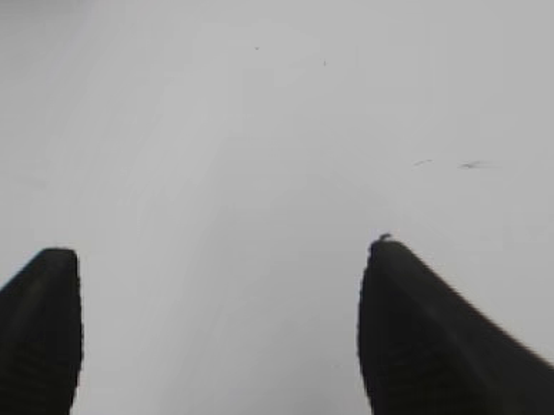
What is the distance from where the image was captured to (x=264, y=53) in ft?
1.343

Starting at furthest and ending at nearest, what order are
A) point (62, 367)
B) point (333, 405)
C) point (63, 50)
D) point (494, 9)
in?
point (494, 9) > point (63, 50) > point (333, 405) > point (62, 367)

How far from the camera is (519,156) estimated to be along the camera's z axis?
39.1cm

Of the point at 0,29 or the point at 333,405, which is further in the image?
the point at 0,29

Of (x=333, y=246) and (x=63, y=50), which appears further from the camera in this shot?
(x=63, y=50)

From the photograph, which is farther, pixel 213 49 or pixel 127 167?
pixel 213 49

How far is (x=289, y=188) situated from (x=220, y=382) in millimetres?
106

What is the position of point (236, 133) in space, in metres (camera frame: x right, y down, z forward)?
(-0.022, -0.040, 0.378)

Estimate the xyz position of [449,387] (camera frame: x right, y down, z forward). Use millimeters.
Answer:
(20, 21, 86)

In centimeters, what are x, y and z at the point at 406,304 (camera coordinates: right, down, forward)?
(1.8, 1.3, 9.9)

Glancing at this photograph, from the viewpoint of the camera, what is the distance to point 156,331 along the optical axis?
31.8 centimetres

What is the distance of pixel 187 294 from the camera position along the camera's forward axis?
32.8 cm

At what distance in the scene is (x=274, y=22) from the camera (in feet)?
1.387

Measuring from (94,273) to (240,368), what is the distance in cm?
8.1

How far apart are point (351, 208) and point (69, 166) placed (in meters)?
0.147

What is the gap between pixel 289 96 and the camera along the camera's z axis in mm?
395

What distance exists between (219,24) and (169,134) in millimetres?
88

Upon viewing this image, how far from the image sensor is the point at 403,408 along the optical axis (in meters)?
0.103

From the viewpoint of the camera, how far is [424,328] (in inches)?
3.67

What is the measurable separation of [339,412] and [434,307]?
225mm

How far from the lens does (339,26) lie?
0.427 meters

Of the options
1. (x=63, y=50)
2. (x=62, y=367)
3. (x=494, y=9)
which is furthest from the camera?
(x=494, y=9)

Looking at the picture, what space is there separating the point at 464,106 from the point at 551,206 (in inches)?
2.86
